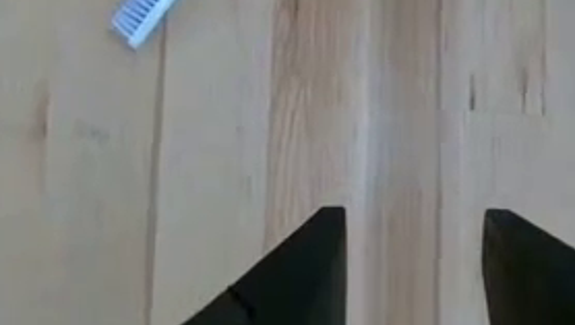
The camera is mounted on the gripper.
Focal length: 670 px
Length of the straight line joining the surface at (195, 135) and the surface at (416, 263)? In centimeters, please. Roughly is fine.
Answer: 11 centimeters
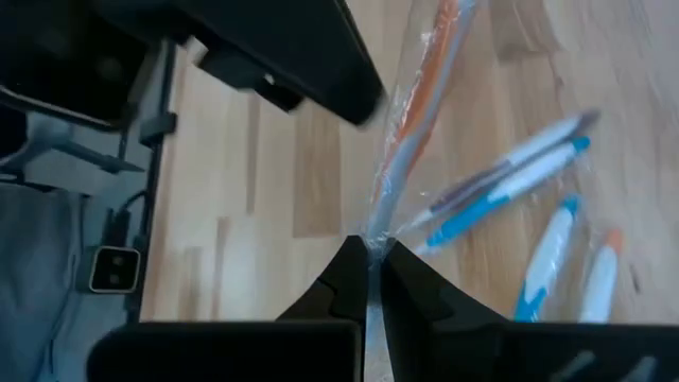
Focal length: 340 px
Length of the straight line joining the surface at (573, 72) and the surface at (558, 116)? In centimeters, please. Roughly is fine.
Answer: 3 centimeters
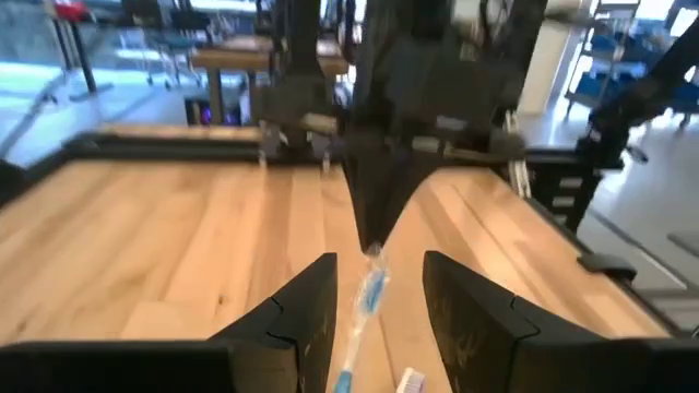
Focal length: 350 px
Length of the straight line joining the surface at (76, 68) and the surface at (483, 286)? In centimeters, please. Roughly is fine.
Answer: 501 centimeters
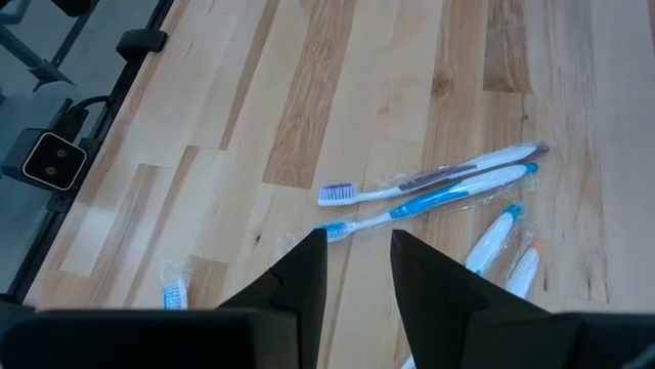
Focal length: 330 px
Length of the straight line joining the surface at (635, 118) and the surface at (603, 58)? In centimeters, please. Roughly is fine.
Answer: 6 centimeters
